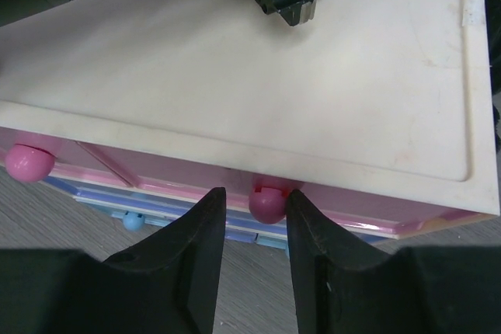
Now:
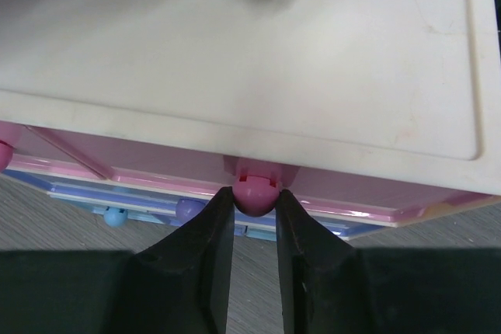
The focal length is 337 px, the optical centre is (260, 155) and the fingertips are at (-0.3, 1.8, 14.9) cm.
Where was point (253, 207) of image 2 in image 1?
[266, 215]
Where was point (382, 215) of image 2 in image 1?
[385, 227]
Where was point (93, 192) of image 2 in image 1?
[115, 197]
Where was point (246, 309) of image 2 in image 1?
[254, 314]
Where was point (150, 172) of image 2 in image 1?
[173, 182]
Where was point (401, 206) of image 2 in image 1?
[402, 219]
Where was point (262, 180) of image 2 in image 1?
[275, 191]
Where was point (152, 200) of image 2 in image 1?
[168, 207]
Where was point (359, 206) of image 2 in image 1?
[364, 218]
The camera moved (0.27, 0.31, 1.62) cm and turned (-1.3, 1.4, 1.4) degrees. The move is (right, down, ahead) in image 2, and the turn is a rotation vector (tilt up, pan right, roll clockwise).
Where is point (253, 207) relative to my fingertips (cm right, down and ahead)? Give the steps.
In image 1: (266, 215)
Lens distortion: small
With the camera's turn undone = (266, 215) rotated by (1.3, -1.4, -1.4) degrees = (259, 207)
Shift in x = 259 − 253 = 6 px, too small to triangulate
Depth ≈ 13.3 cm
Right of the camera = (x − centre x) × depth ÷ focal length = (253 − 260) × 13.3 ÷ 337 = -0.3 cm
Down from the camera = (y − centre y) × depth ÷ focal length = (207 − 155) × 13.3 ÷ 337 = 2.1 cm
From the fingertips = (right, down, depth) − fingertips = (-0.3, 2.1, 13.3) − (-0.3, 1.8, 14.9) = (0.0, 0.3, -1.6) cm
Would the fingertips close on that exact spot? maybe
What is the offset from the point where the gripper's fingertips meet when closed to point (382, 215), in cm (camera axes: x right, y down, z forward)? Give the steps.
In image 1: (385, 227)
Lens distortion: small
With the camera's turn undone = (385, 227) rotated by (1.3, -1.4, -1.4) degrees = (377, 216)
Shift in x = 377 − 382 = -5 px, too small to triangulate
Depth ≈ 16.9 cm
Right of the camera = (x − centre x) × depth ÷ focal length = (382 − 260) × 16.9 ÷ 337 = 6.1 cm
Down from the camera = (y − centre y) × depth ÷ focal length = (215 − 155) × 16.9 ÷ 337 = 3.0 cm
From the fingertips = (right, down, depth) − fingertips = (6.1, 3.0, 16.9) − (-0.3, 1.8, 14.9) = (6.4, 1.2, 2.0) cm
Would the fingertips close on that exact spot? no
